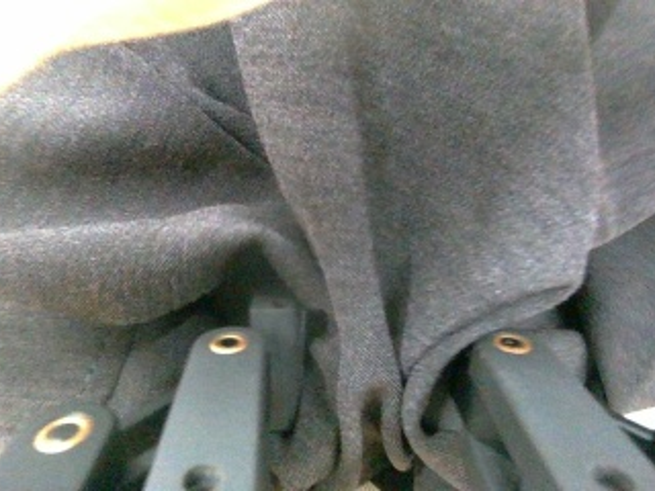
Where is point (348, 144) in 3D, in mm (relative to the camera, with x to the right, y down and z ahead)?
(3, -16, 71)

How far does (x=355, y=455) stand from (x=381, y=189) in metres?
0.048

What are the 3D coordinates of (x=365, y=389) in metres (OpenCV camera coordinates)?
(0.006, 0.025, 0.077)

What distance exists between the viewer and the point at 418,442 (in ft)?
0.256

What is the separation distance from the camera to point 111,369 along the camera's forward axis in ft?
0.291

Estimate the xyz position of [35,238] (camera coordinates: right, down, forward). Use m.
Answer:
(-0.052, -0.001, 0.076)

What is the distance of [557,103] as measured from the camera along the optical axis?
2.76 inches

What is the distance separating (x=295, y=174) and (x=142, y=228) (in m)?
0.031

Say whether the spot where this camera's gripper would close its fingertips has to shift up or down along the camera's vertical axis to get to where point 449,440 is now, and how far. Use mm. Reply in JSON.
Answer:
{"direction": "down", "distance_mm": 27}

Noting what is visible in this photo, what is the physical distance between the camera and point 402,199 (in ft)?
0.255

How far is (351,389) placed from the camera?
0.253ft

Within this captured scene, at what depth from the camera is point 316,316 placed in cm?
8.7

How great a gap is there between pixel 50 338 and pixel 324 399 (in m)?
0.057

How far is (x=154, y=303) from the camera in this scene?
0.083 metres

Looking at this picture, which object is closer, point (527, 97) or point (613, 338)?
point (527, 97)

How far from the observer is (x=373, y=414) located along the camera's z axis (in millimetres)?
81

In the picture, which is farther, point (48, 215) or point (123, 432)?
point (48, 215)

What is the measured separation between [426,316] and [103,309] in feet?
0.193

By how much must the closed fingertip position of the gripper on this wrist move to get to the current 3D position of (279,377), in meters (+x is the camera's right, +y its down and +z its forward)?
(-0.012, 0.017, -0.032)

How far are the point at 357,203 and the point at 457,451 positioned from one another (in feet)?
0.151

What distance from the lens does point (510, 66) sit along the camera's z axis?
0.227 ft

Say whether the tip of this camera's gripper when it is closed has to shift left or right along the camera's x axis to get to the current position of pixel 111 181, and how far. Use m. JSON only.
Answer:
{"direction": "left", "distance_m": 0.047}

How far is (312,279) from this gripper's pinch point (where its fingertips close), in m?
0.030
